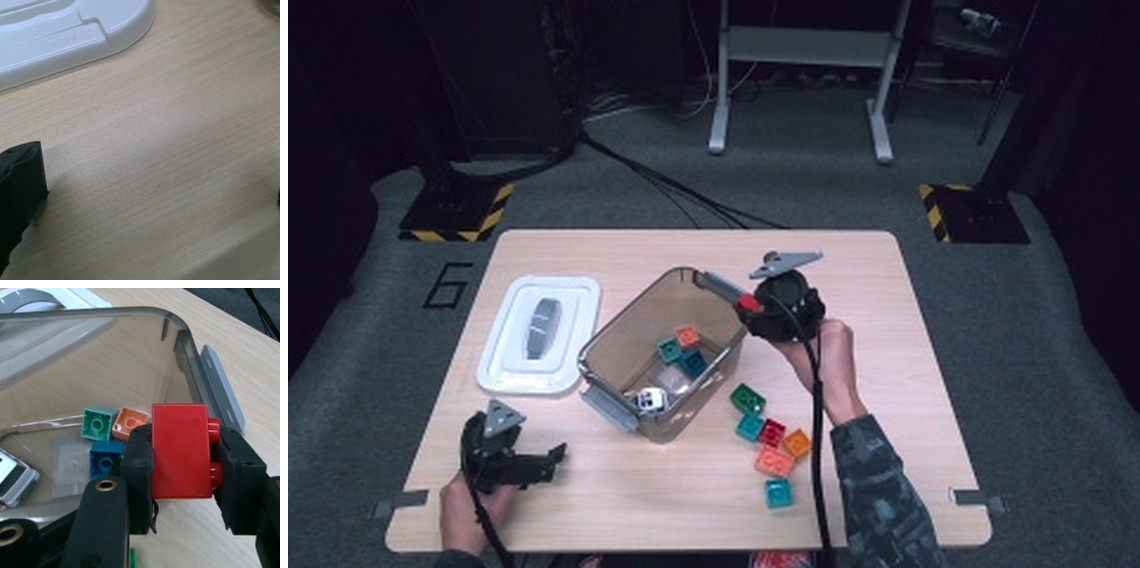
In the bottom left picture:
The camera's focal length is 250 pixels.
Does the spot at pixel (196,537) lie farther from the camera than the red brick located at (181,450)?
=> yes
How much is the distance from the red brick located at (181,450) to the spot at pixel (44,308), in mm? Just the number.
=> 374
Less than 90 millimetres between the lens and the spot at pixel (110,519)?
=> yes
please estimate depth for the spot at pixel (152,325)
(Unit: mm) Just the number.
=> 219
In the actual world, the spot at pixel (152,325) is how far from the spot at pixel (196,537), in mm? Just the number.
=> 202
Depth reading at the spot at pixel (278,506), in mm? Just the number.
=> 58
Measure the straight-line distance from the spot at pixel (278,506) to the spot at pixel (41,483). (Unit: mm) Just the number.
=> 253
